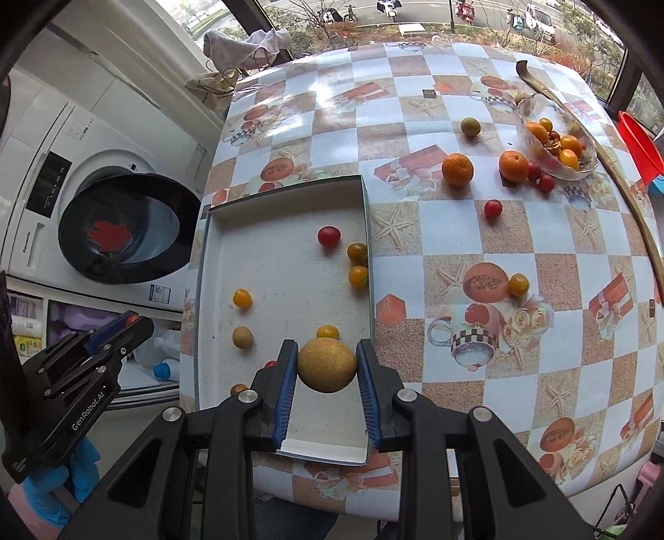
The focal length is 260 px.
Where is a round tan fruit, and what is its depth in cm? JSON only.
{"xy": [326, 365], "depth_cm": 10.5}
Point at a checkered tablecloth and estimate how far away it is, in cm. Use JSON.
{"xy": [415, 125], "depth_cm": 28.2}
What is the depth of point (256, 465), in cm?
25.6
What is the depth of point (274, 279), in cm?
29.7
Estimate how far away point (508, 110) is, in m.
0.239
